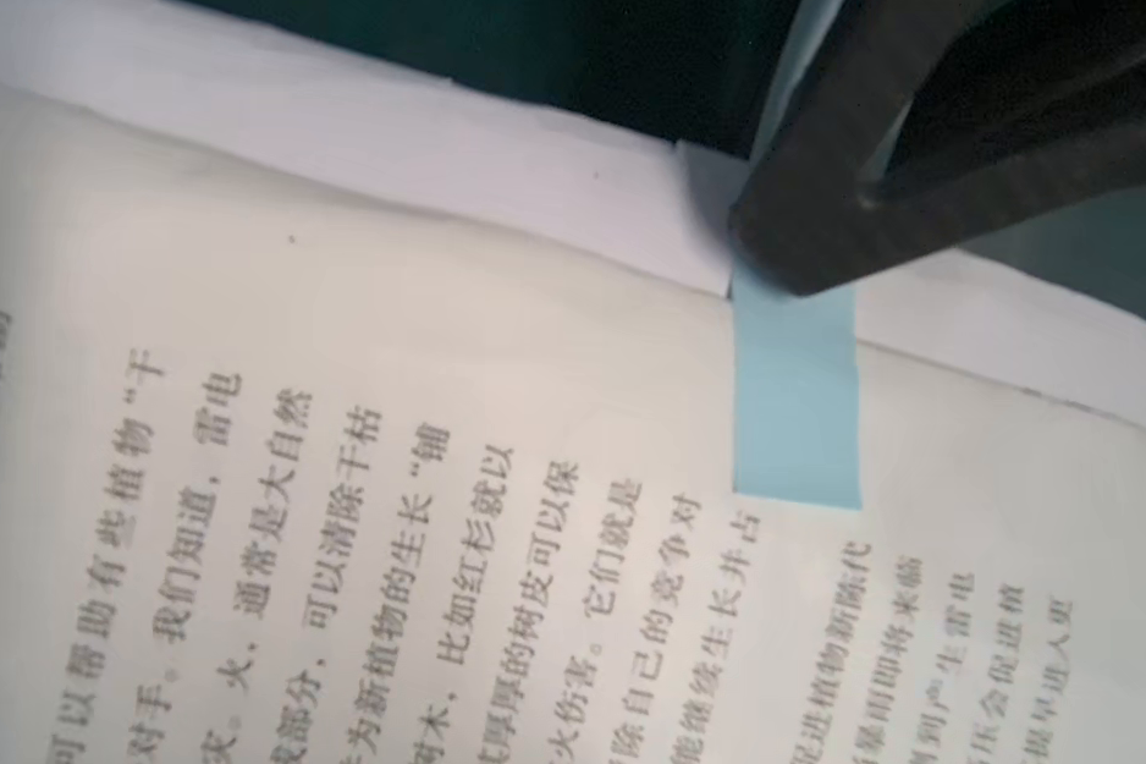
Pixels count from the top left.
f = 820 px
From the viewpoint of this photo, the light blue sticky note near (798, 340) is 4.4 inches away.
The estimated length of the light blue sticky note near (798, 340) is 1.0 inches.
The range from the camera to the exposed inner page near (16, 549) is 3.7 inches.
